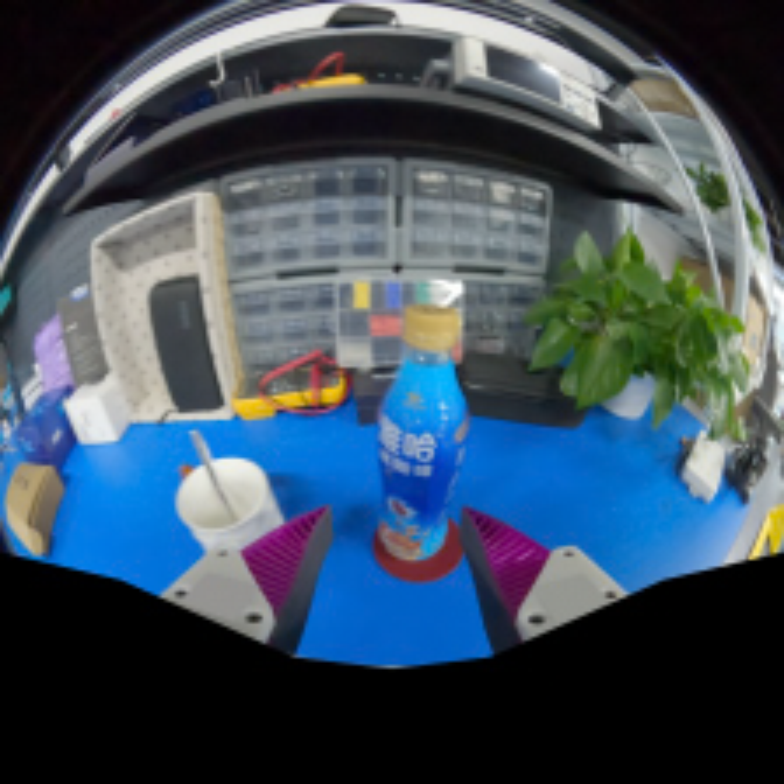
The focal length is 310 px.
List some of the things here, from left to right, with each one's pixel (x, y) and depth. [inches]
- black rectangular case: [176, 306], 13.3 in
- white mug: [246, 488], 9.5 in
- yellow multimeter: [292, 390], 17.3 in
- black rectangular case: [369, 386], 16.9 in
- blue plastic bottle: [425, 414], 6.3 in
- red round coaster: [449, 554], 10.1 in
- black rectangular case: [502, 386], 16.2 in

